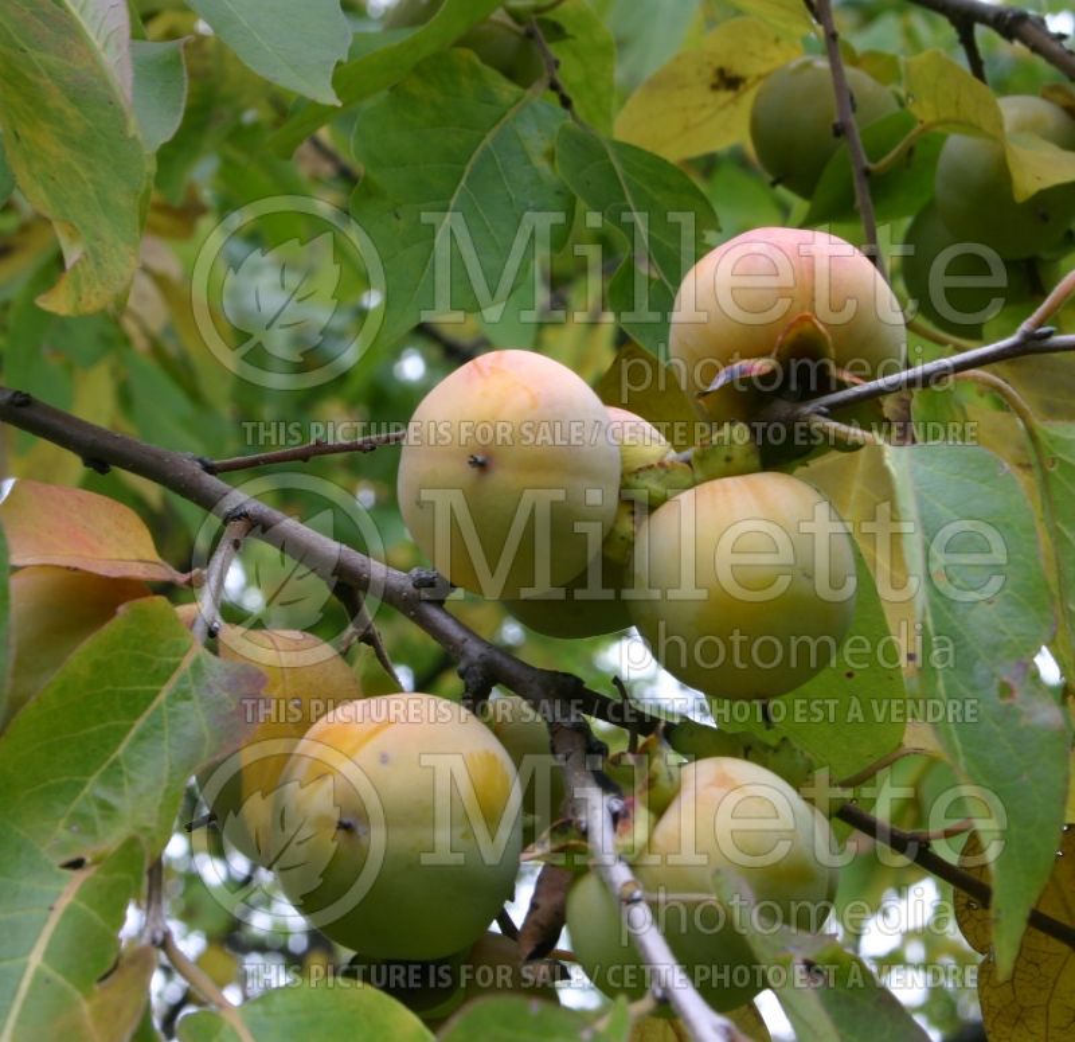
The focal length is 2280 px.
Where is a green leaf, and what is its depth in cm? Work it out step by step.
Pixel: (454, 187)
Edge pixels: (438, 311), (473, 55)
Apparent size = √((473 − 438)² + (311 − 55)²) = 258 px
Real size ≈ 5.1 cm
Depth = focal length × real size ÷ apparent size = 2280 × 5.1 ÷ 258 = 45.1 cm
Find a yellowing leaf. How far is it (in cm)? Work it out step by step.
Pixel: (704, 92)
Edge pixels: (633, 144), (781, 32)
Apparent size = √((781 − 633)² + (144 − 32)²) = 186 px
Real size ≈ 4.4 cm
Depth = focal length × real size ÷ apparent size = 2280 × 4.4 ÷ 186 = 53.9 cm
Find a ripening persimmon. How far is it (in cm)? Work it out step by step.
Pixel: (398, 826)
Edge pixels: (395, 694), (403, 957)
Apparent size = √((403 − 395)² + (957 − 694)²) = 263 px
Real size ≈ 4.0 cm
Depth = focal length × real size ÷ apparent size = 2280 × 4.0 ÷ 263 = 34.7 cm
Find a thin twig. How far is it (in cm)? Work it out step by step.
Pixel: (304, 452)
Edge pixels: (204, 468), (406, 436)
Apparent size = √((406 − 204)² + (468 − 436)²) = 205 px
Real size ≈ 3.7 cm
Depth = focal length × real size ÷ apparent size = 2280 × 3.7 ÷ 205 = 41.2 cm
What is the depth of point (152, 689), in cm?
35.4
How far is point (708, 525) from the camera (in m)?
0.349
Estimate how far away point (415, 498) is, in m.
0.362
